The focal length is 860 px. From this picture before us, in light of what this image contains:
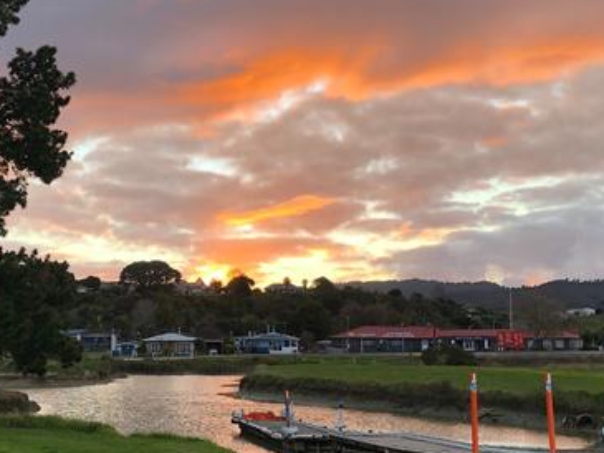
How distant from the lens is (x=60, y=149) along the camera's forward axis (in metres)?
25.5

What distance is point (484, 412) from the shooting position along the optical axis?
150 ft

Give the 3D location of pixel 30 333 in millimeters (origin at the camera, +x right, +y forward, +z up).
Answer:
(-7356, 22657, -2901)

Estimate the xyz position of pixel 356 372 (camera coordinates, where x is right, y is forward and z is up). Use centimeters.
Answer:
(413, 6825, -1145)

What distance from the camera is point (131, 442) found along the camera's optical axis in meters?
22.7

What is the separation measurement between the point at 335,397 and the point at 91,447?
42040 millimetres

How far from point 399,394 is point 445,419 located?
6.84 m

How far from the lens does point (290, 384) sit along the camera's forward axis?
6675cm

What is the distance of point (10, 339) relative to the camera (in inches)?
878

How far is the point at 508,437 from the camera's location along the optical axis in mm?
37178

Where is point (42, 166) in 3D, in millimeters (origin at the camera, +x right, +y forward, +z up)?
(-7781, 25130, 1814)

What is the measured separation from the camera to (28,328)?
22.7 meters

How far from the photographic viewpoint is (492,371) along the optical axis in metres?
66.1

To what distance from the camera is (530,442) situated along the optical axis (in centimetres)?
3505
